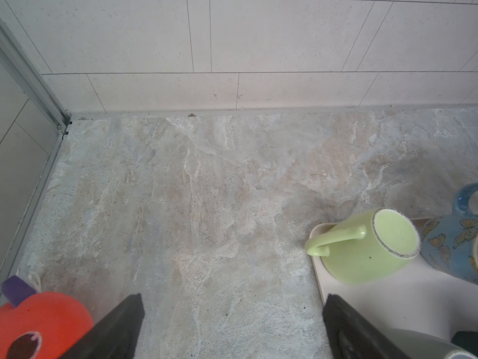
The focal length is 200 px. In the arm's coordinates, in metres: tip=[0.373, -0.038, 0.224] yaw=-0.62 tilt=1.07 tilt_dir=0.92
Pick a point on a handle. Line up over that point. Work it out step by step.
Handle: at (317, 244)
Going straight down, the gripper lands at: (220, 326)
Offset right in the picture ≈ 0.128 m
Offset up in the picture ≈ 0.084 m
Picture right, in the arm's axes = (cos(yaw), sin(yaw)) = (cos(-0.62), sin(-0.62)) = (0.814, -0.581)
Picture up, in the arm's axes = (-sin(yaw), cos(yaw)) = (0.581, 0.814)
Move = offset right × picture right + offset up × picture up = 0.128 × (0.814, -0.581) + 0.084 × (0.581, 0.814) = (0.153, -0.006) m
Target = tip + move = (0.373, -0.038) + (0.153, -0.006) = (0.526, -0.044) m
Length of the move = √(0.153² + (-0.006)²) = 0.153 m
Lined up already (within 0.02 m)? 0.153 ≥ 0.02, so no
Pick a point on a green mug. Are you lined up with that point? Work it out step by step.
Green mug: at (370, 244)
Going straight down, the gripper lands at: (220, 326)
Offset right in the picture ≈ 0.171 m
Offset up in the picture ≈ 0.070 m
Picture right, in the arm's axes = (cos(yaw), sin(yaw)) = (cos(-0.62), sin(-0.62)) = (0.814, -0.581)
Picture up, in the arm's axes = (-sin(yaw), cos(yaw)) = (0.581, 0.814)
Move = offset right × picture right + offset up × picture up = 0.171 × (0.814, -0.581) + 0.070 × (0.581, 0.814) = (0.180, -0.042) m
Target = tip + move = (0.373, -0.038) + (0.180, -0.042) = (0.553, -0.080) m
Length of the move = √(0.180² + (-0.042)²) = 0.185 m
Lined up (within 0.02 m)? 0.185 ≥ 0.02, so no
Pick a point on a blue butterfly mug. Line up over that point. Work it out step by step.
Blue butterfly mug: at (472, 244)
Going straight down, the gripper lands at: (220, 326)
Offset right in the picture ≈ 0.295 m
Offset up in the picture ≈ 0.070 m
Picture right, in the arm's axes = (cos(yaw), sin(yaw)) = (cos(-0.62), sin(-0.62)) = (0.814, -0.581)
Picture up, in the arm's axes = (-sin(yaw), cos(yaw)) = (0.581, 0.814)
Move = offset right × picture right + offset up × picture up = 0.295 × (0.814, -0.581) + 0.070 × (0.581, 0.814) = (0.281, -0.114) m
Target = tip + move = (0.373, -0.038) + (0.281, -0.114) = (0.654, -0.152) m
Length of the move = √(0.281² + (-0.114)²) = 0.303 m
Lined up already (within 0.02 m)? 0.303 ≥ 0.02, so no
